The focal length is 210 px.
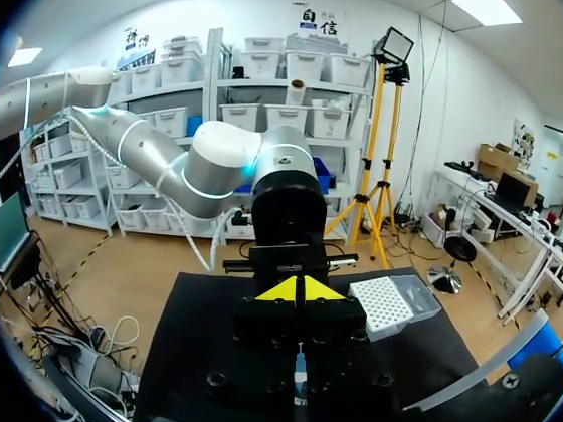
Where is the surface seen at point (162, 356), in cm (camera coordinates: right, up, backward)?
(-24.8, -29.2, -30.1)

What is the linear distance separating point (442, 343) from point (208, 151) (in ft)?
1.951

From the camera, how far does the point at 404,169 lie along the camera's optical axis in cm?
208.3

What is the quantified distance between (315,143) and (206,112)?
82.9cm

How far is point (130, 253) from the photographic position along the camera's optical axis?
162.5cm

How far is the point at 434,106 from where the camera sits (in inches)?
68.13

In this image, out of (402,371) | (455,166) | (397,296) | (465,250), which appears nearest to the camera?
(402,371)

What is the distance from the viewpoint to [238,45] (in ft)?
4.966

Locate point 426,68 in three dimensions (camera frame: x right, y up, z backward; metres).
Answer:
(1.571, 1.581, -1.531)

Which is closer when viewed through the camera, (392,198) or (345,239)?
(345,239)

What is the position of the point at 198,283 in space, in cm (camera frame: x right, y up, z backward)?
(-21.8, -18.9, -49.9)

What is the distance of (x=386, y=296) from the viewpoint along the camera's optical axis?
382mm

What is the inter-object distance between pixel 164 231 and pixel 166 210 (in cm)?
24.1

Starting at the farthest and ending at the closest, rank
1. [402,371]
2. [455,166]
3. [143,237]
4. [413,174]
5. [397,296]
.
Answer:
[413,174] > [143,237] > [455,166] > [397,296] > [402,371]

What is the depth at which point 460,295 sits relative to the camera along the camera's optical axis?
1.174 m

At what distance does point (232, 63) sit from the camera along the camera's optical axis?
1.594 metres

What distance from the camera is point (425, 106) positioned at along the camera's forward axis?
5.722 ft

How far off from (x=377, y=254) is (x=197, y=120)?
190.7cm

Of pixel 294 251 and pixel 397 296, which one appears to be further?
pixel 397 296

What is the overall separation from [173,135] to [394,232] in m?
2.329

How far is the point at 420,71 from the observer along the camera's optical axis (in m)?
1.559

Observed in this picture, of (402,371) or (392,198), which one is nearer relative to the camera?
(402,371)

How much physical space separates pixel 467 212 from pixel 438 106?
4.515ft
